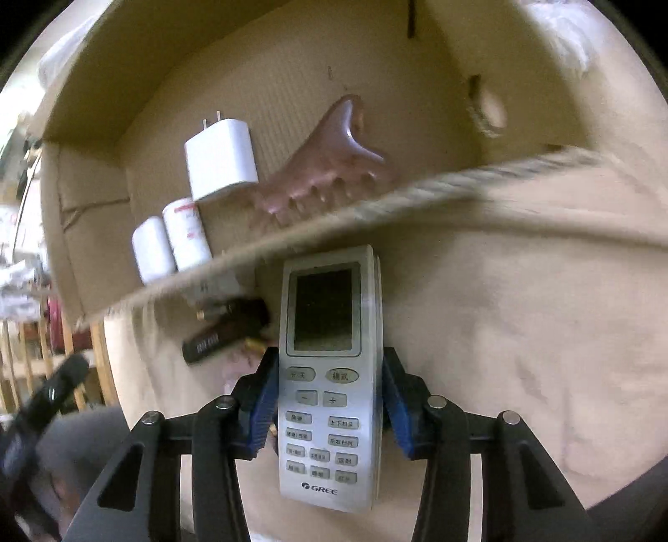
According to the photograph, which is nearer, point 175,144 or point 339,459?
point 339,459

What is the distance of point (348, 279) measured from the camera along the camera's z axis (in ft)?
0.348

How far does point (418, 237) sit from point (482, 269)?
0.034 meters

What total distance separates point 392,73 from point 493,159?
3.04 inches

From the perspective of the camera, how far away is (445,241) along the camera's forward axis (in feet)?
0.362

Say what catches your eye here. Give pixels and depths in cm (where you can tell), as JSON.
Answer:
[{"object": "charger", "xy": [221, 163], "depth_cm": 12.1}, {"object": "white Gree remote control", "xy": [332, 375], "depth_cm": 9.8}, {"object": "cardboard box", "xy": [418, 192]}]

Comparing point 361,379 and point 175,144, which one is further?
point 175,144

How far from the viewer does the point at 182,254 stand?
0.490 ft

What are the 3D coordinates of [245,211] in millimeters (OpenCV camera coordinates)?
(-54, -49, 148)

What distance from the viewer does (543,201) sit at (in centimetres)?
8.9

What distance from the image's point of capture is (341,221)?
0.143ft

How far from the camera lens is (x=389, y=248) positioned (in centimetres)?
12.0

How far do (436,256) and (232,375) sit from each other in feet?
0.462

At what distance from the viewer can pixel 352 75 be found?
106mm

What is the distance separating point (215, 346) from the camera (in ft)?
0.515

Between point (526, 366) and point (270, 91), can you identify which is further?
point (270, 91)

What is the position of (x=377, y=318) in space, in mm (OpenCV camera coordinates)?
(18, 12, 102)

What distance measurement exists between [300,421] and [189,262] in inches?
4.81
